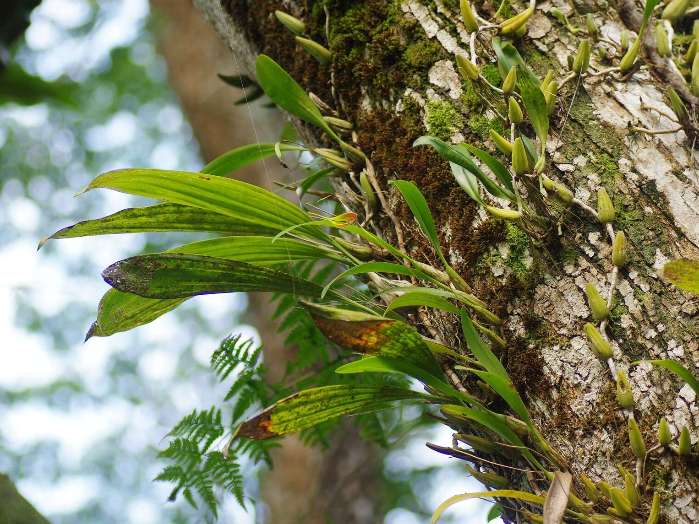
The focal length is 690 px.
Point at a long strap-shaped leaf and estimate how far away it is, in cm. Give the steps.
Location: (234, 247)
Endpoints: (86, 334), (315, 245)
Apparent size = sqrt((315 - 86)^2 + (334 - 245)^2) = 246 px
Physical size ≈ 16.0 cm
Depth = focal length * physical size / apparent size = 690 * 16.0 / 246 = 44.9 cm
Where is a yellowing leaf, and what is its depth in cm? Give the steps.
Location: (159, 223)
Endpoints: (41, 240), (268, 227)
Apparent size = sqrt((268 - 41)^2 + (240 - 227)^2) = 227 px
Physical size ≈ 13.8 cm
Depth = focal length * physical size / apparent size = 690 * 13.8 / 227 = 41.9 cm
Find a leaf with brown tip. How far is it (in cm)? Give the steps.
Location: (319, 407)
Endpoints: (236, 429), (424, 394)
Apparent size = sqrt((424 - 236)^2 + (429 - 394)^2) = 191 px
Physical size ≈ 11.4 cm
Depth = focal length * physical size / apparent size = 690 * 11.4 / 191 = 41.2 cm
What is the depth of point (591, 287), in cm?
39.7
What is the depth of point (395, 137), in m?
0.495
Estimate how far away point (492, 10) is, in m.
0.485
